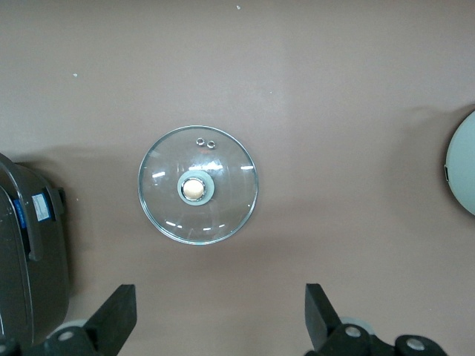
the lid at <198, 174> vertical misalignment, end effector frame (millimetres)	40 up
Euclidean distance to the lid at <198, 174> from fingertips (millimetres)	404
